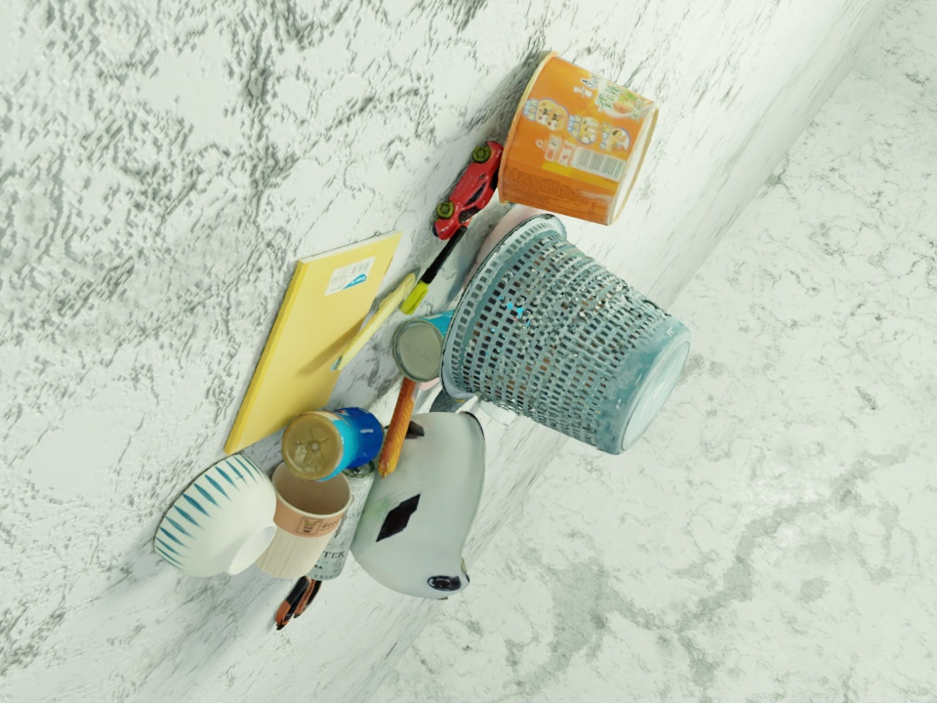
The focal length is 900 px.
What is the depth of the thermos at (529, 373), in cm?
148.7
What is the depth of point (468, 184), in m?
0.840
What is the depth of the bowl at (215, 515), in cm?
80.7
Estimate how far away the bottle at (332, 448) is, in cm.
92.1
